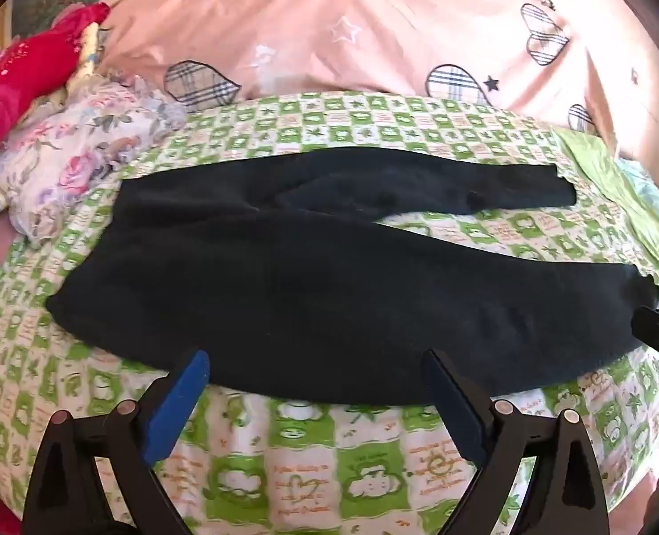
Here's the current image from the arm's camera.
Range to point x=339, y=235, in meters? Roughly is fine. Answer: 0.25m
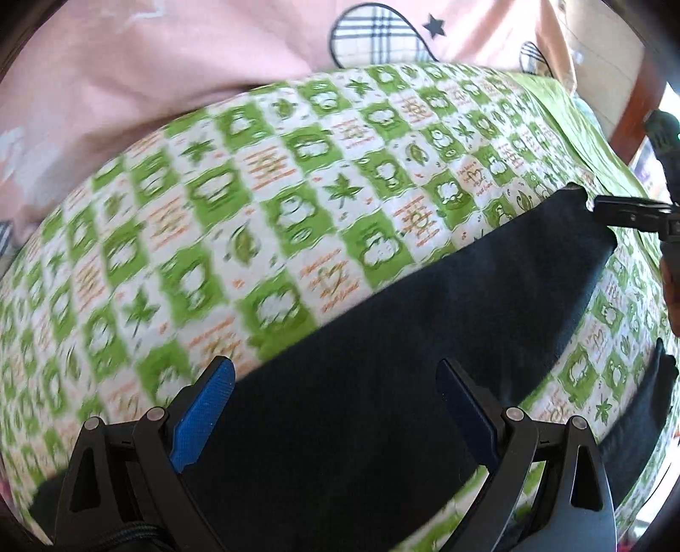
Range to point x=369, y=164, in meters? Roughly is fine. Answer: 0.19m
